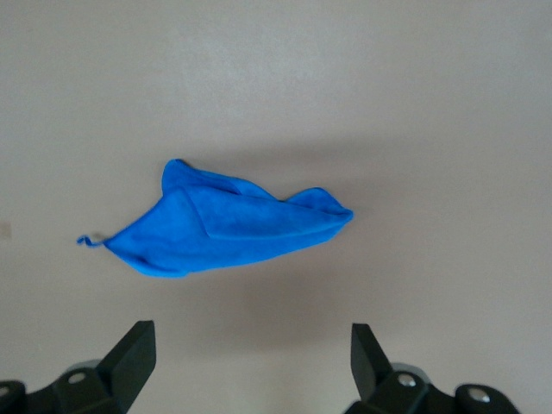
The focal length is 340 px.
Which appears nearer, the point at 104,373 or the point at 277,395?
the point at 104,373

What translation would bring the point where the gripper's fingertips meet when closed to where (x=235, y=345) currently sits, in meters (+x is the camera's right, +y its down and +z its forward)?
(-0.054, 0.152, 0.350)

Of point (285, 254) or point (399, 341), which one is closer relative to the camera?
point (285, 254)

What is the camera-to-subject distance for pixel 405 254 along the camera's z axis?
48.1 centimetres

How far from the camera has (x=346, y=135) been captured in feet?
1.417

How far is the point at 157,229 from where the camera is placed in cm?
45.0

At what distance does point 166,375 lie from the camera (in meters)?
0.525

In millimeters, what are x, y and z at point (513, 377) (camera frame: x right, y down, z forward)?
(389, 279, 547)

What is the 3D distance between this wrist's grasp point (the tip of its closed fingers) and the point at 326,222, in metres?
0.287

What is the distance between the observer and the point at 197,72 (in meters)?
0.405

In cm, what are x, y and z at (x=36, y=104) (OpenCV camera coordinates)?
(-29.8, -12.8, 40.8)

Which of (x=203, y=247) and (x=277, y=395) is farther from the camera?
(x=277, y=395)

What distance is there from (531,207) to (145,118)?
539 millimetres

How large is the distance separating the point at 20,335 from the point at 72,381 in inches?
20.79

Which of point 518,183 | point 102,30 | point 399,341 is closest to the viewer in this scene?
point 102,30

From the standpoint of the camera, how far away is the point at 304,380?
21.08 inches

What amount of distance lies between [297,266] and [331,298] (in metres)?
0.074

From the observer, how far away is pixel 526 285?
19.73 inches

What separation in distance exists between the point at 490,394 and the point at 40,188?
0.514m

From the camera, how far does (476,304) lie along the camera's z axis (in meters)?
0.507

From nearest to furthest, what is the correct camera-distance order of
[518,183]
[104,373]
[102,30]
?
[104,373], [102,30], [518,183]

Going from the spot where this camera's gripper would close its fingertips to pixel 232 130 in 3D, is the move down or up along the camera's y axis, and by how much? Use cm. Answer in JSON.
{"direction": "up", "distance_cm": 15.9}

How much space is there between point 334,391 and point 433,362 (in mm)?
167

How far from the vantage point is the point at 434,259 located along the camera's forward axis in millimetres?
484

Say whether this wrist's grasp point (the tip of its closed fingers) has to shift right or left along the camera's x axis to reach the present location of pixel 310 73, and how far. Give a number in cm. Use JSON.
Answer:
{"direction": "right", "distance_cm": 5.0}

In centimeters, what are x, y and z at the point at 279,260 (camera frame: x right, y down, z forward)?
(0.1, 7.5, 47.9)

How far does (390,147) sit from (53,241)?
0.476 m
